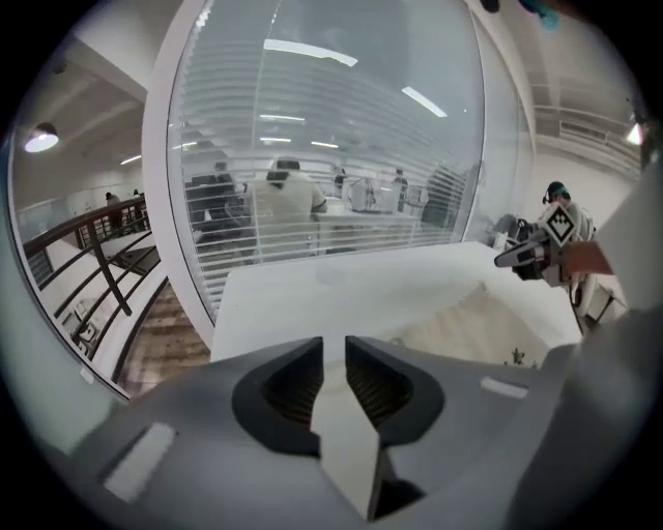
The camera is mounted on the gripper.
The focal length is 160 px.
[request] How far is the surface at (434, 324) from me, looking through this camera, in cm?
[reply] 20
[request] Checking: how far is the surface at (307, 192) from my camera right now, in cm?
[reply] 32
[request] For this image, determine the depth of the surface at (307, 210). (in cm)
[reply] 34
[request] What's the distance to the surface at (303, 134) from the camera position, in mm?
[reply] 266
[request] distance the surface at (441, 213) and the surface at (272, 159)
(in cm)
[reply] 64
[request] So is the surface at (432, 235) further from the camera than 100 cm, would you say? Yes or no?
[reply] No.
